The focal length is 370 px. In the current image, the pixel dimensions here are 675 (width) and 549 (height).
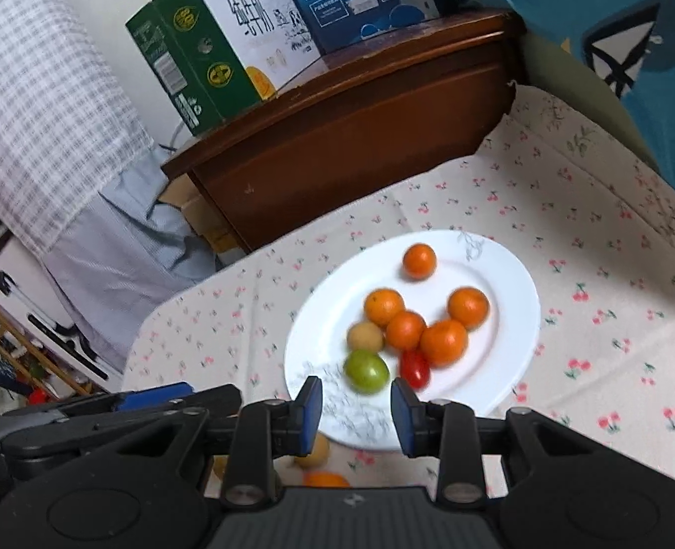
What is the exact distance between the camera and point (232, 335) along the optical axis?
385 millimetres

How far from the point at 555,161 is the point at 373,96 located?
0.217 meters

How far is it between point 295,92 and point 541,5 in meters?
0.278

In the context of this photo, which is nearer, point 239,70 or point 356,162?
point 239,70

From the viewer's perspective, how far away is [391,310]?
0.904ft

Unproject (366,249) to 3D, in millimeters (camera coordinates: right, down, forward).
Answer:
(30, -26, 385)

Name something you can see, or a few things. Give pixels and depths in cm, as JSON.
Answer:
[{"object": "green fruit", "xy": [366, 371], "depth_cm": 24.4}, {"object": "white plate", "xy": [512, 282], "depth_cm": 25.3}, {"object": "red tomato", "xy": [414, 368], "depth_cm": 23.1}]

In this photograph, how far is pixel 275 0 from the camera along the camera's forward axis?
47.5 centimetres

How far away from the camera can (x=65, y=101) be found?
50.5 centimetres

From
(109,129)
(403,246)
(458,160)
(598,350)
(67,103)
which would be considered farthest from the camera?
(109,129)

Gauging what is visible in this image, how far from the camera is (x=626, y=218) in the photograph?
0.224 metres

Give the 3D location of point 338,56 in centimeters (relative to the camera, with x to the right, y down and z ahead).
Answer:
(-0.2, -32.3, 48.1)

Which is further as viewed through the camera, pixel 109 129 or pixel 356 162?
pixel 109 129

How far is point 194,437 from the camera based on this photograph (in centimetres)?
7.4

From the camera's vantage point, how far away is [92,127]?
0.555 meters

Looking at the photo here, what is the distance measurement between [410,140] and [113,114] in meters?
0.592

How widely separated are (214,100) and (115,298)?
1.574 feet

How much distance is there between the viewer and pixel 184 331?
438mm
